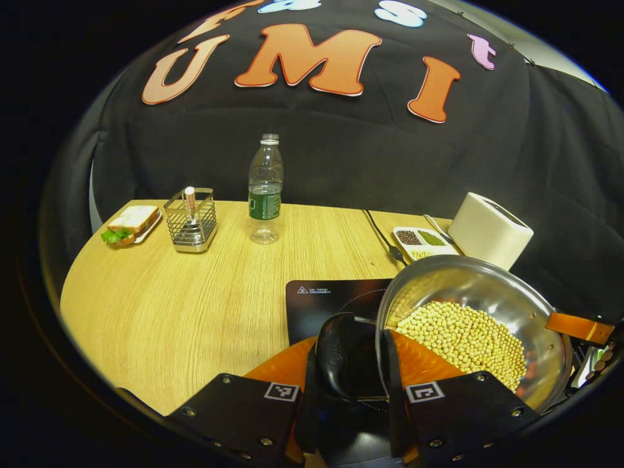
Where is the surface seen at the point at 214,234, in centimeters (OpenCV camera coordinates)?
(-21.1, 0.1, 41.2)

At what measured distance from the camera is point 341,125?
52.1cm

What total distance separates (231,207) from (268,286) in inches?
12.47

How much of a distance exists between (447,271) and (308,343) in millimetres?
196

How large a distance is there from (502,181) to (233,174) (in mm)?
1106

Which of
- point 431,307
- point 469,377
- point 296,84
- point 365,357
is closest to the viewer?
point 469,377

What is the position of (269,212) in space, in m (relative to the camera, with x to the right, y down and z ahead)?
(-0.082, -0.045, 0.388)

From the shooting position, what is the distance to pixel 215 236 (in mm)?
420

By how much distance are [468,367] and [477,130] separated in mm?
836

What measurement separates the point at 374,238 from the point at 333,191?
0.868 feet

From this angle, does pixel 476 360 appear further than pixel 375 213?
No

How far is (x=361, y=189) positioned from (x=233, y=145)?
0.443 meters

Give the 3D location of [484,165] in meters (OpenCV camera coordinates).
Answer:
(0.679, -0.331, 0.583)

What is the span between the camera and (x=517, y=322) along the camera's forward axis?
0.516 feet

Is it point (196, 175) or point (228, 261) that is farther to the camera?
point (196, 175)

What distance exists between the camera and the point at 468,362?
0.136 m

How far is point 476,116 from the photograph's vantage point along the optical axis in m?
0.458

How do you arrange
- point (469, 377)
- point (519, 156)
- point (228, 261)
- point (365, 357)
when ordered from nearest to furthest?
point (469, 377) < point (365, 357) < point (228, 261) < point (519, 156)

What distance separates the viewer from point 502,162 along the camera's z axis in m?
0.561

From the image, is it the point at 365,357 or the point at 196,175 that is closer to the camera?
the point at 365,357

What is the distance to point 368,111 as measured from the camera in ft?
1.617

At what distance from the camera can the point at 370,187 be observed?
654 mm

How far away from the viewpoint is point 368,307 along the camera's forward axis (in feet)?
0.752
